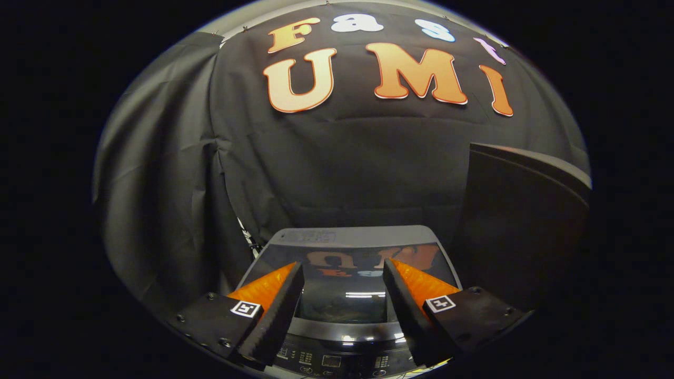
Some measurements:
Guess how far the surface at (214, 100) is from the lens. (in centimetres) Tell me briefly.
Close to 49.6cm.

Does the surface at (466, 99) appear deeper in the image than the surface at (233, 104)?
no

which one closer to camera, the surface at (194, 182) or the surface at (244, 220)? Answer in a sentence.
The surface at (194, 182) is closer.

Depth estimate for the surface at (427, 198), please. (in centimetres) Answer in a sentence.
I'd say 61.6cm.

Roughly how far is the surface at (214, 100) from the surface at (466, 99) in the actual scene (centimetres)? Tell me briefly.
107.3cm or so.

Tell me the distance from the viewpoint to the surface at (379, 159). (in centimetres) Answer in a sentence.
It's about 59.4cm away.

